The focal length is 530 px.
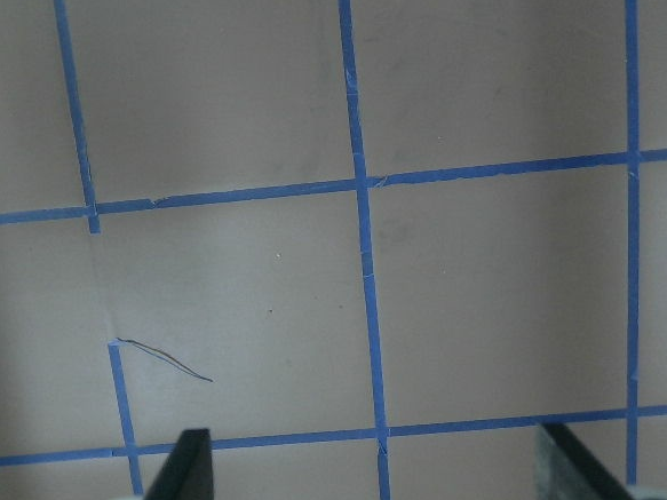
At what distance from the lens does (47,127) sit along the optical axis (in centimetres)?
47.0

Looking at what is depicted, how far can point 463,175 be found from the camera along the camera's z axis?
47.0 centimetres

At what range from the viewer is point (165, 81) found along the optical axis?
461 mm

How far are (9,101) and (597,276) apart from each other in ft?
1.800

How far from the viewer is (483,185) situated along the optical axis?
471 millimetres

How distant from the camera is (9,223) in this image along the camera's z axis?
486mm

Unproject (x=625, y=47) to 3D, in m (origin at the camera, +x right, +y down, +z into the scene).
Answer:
(0.246, -0.171, 0.448)

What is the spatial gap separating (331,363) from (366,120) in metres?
0.226

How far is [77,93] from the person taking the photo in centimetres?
46.4

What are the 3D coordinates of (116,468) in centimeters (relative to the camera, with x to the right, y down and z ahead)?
(-21.6, 21.7, 52.9)

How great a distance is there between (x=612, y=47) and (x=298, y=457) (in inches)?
18.39

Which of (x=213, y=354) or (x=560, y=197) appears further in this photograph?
(x=213, y=354)

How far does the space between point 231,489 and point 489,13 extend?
0.501 metres

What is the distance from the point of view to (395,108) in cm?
46.1

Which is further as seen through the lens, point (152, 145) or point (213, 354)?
point (213, 354)

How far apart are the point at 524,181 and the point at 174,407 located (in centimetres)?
38.9

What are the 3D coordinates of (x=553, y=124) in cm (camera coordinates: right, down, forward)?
(19.0, -10.9, 46.0)

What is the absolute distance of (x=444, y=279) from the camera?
487 mm

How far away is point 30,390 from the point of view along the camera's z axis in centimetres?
51.6

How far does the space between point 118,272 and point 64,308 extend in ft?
0.210
